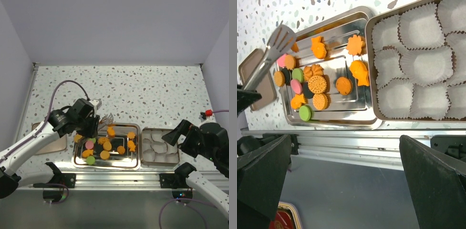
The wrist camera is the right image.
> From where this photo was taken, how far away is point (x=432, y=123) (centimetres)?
35.4 centimetres
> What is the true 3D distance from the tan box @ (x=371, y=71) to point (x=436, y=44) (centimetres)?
11.5 centimetres
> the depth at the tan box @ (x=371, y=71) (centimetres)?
35.4 centimetres
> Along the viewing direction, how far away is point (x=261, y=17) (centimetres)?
59.2 centimetres
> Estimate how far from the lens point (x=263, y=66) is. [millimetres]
378 millimetres
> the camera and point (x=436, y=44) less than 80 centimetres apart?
yes
